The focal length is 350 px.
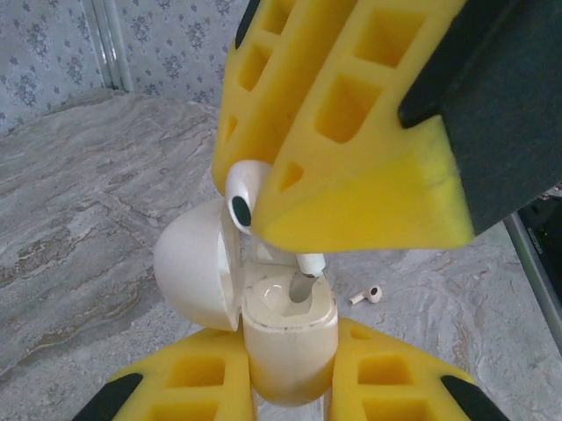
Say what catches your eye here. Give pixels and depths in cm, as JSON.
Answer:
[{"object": "loose earbud", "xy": [367, 296], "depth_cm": 31.4}, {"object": "table", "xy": [79, 202], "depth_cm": 39.6}, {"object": "case", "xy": [290, 338], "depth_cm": 6.4}, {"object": "lid", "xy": [198, 272], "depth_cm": 6.6}]

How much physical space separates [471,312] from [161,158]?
1.366 ft

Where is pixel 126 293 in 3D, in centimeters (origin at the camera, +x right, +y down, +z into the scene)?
(-13.6, 7.4, 30.5)

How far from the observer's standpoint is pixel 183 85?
71.1 cm

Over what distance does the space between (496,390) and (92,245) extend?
38.0 centimetres

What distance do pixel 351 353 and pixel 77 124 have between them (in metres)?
0.602

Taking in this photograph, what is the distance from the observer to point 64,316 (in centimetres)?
28.3

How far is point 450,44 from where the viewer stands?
0.133 ft

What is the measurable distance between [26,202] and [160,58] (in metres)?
0.427

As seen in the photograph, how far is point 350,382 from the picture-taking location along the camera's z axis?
62mm

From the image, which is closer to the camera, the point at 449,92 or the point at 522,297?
the point at 449,92

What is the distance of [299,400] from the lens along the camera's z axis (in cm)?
7.1

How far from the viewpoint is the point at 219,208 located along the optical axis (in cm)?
7.5

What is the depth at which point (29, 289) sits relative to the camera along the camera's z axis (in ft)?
0.985

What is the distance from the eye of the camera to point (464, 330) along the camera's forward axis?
0.986 feet

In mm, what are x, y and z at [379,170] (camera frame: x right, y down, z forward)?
(13, -5, 45)

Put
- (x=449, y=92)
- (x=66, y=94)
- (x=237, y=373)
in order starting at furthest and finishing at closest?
(x=66, y=94) → (x=237, y=373) → (x=449, y=92)

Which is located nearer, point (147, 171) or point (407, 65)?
point (407, 65)
